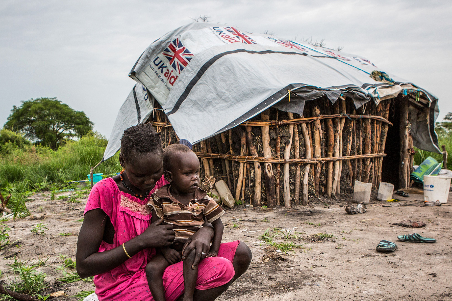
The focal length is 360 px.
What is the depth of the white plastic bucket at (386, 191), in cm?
663.7
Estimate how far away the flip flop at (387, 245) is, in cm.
364.5
